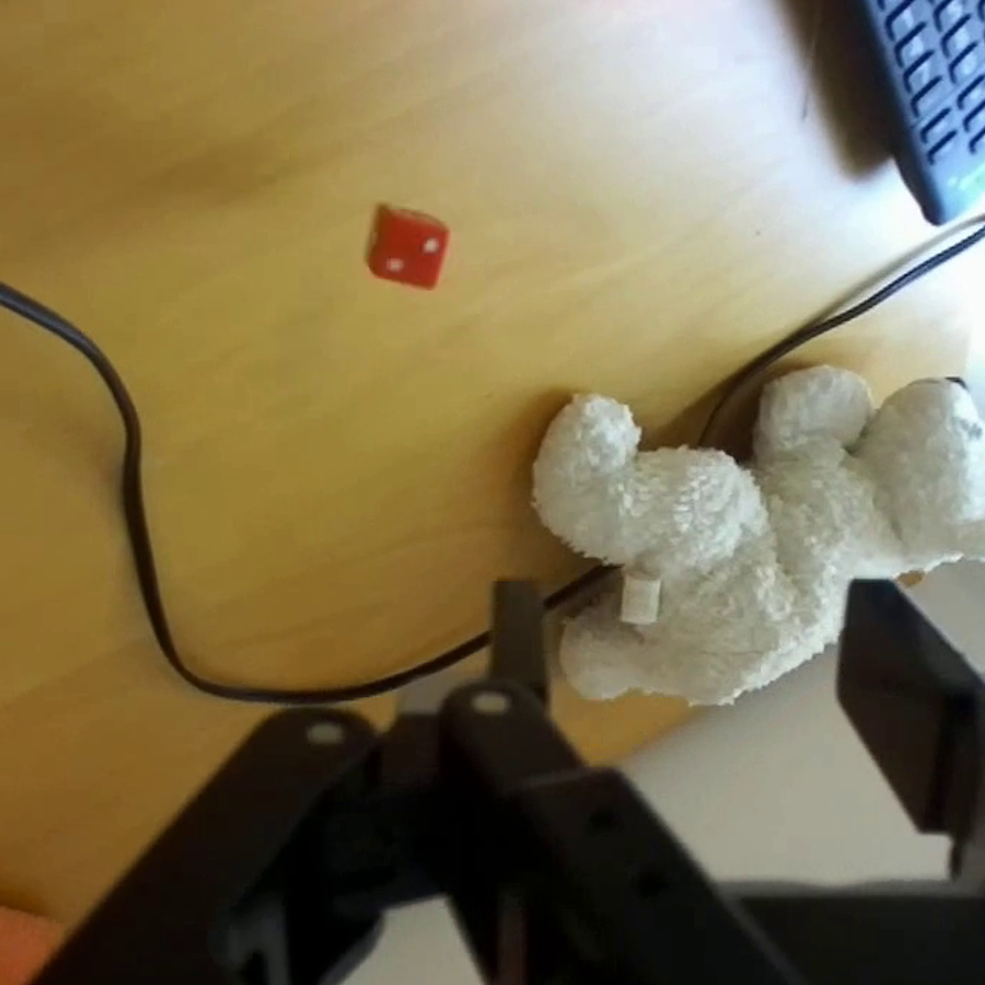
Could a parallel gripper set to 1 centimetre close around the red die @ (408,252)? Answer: No
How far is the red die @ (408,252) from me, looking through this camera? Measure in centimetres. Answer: Roughly 30.3 centimetres
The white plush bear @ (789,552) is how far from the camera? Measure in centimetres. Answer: Roughly 39.7 centimetres
